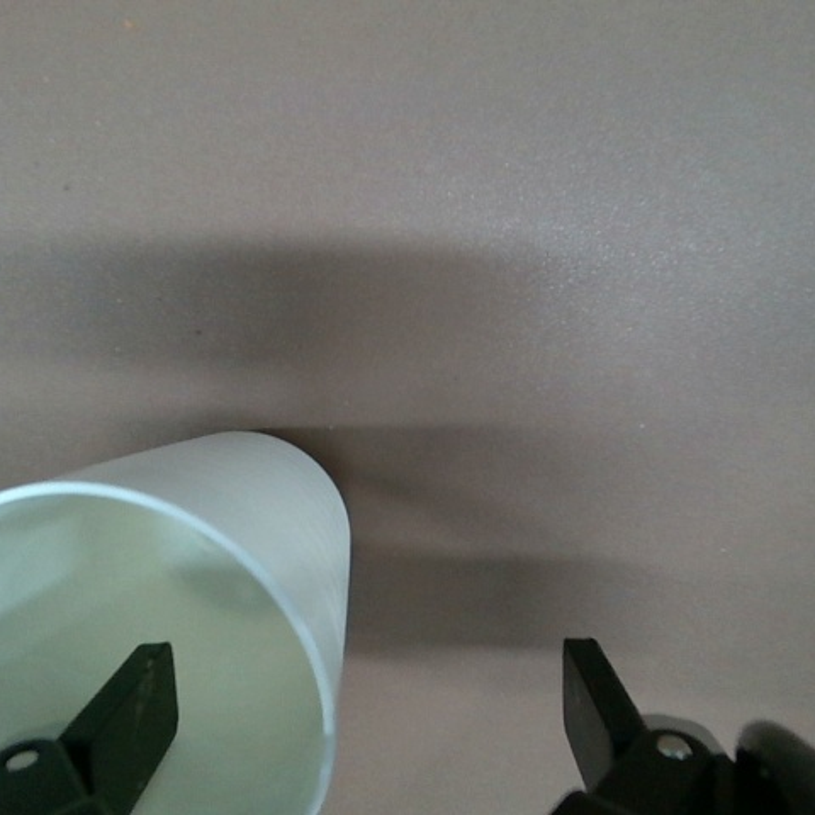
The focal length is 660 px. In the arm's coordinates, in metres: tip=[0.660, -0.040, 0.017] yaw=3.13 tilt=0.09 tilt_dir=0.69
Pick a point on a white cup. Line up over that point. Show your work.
White cup: pixel (24, 569)
Where the gripper would land: (376, 613)
Gap right in the picture ≈ -0.064 m
Gap up in the picture ≈ 0.034 m
Picture right, in the arm's axes = (cos(yaw), sin(yaw)) = (cos(3.13), sin(3.13)) = (-1.000, 0.012)
Picture up, in the arm's axes = (-sin(yaw), cos(yaw)) = (-0.012, -1.000)
Move = gap right * picture right + gap up * picture up = -0.064 * (-1.000, 0.012) + 0.034 * (-0.012, -1.000) = (0.064, -0.035) m
New position = tip + move = (0.660, -0.040) + (0.064, -0.035) = (0.724, -0.075) m
Distance to move = sqrt(0.064^2 + (-0.035)^2) = 0.073 m
Lined up to begin with (within 0.02 m)? 0.073 >= 0.02, so no
